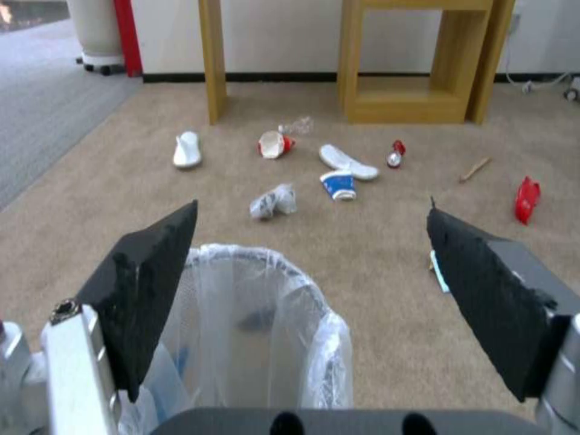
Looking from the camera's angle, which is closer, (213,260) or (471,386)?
(213,260)

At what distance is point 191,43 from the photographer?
186.1 centimetres

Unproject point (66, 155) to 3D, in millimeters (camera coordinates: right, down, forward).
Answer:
(-933, -200, 1206)

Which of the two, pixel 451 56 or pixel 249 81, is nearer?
pixel 451 56

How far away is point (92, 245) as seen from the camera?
0.817 m

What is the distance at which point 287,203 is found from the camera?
2.981ft

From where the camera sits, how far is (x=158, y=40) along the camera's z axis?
72.75 inches

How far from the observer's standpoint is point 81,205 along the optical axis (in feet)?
3.133

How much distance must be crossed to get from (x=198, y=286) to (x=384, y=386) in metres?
0.377

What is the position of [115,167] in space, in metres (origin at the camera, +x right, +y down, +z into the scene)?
(-0.690, -0.155, 1.142)

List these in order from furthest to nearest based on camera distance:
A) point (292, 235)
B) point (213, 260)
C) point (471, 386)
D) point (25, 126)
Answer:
point (25, 126), point (292, 235), point (471, 386), point (213, 260)

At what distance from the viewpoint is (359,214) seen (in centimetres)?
93.1

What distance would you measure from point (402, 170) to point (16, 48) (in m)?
3.611

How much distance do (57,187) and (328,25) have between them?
1.589 metres

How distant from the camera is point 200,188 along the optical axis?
1.031 meters

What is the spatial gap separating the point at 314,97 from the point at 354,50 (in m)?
0.432

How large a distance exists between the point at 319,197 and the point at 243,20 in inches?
50.47

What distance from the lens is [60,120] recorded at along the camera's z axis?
147.8cm

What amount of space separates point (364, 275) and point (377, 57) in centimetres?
155.2

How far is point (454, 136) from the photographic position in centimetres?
136.7

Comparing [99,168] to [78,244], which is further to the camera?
[99,168]

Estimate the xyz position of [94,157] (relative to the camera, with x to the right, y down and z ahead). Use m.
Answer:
(-0.811, -0.193, 1.199)

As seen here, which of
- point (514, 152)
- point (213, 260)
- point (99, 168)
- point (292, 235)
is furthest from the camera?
point (514, 152)
